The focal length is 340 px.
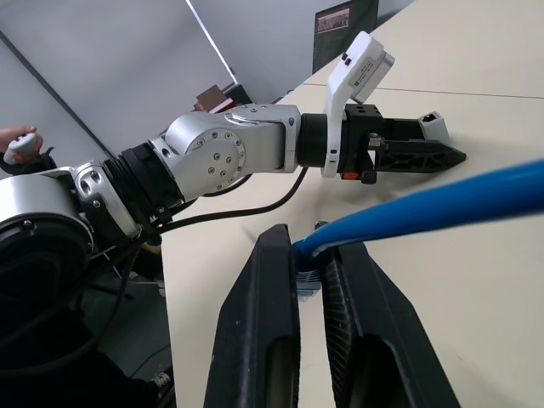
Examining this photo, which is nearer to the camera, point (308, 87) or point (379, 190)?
point (379, 190)

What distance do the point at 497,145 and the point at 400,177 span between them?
7.9 centimetres

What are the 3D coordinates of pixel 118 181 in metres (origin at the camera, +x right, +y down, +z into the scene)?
(-0.110, -0.019, 0.244)

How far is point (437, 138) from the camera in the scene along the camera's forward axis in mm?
293

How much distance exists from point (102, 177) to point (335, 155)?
175 mm

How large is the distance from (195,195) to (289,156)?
0.286ft

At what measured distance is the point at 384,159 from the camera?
0.916ft

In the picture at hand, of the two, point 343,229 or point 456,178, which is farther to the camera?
point 456,178

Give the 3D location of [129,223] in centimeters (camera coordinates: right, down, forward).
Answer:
(-10.3, 1.1, 24.8)

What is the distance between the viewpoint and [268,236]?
8.4 centimetres

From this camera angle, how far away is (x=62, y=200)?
0.751 ft

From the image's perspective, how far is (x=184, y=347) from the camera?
0.31m

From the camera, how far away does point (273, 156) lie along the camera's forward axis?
28.9cm

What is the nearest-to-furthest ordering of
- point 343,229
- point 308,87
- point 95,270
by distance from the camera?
point 343,229
point 95,270
point 308,87

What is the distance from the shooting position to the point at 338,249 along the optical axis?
0.08m

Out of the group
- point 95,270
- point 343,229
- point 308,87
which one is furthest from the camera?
point 308,87

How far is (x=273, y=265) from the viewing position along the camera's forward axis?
7.3 centimetres

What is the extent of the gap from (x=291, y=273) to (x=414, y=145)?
23.9 cm

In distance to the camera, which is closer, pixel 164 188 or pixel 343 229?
pixel 343 229

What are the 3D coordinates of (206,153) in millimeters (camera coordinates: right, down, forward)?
(-48, -41, 256)

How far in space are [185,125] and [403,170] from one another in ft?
0.60

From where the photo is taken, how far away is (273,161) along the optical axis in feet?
0.95

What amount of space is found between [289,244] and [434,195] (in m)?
0.04
